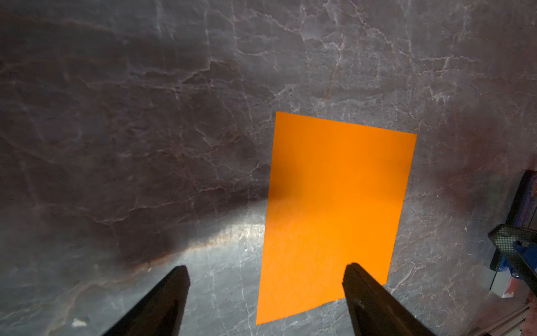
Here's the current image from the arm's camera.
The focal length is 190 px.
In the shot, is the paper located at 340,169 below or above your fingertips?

In the shot, the paper located at 340,169 is above the fingertips.

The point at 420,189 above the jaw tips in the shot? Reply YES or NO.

YES.

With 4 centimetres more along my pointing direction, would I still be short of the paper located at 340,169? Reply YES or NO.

YES

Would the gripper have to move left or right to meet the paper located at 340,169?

My answer: right.

